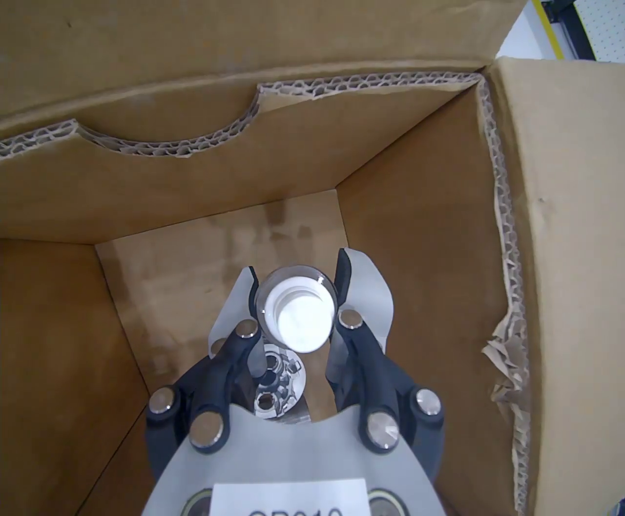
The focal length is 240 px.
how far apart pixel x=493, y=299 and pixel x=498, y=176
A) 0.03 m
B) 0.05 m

B

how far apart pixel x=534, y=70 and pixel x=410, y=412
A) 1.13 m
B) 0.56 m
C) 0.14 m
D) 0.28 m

C

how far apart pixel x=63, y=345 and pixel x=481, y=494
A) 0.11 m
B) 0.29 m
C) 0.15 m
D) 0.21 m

B

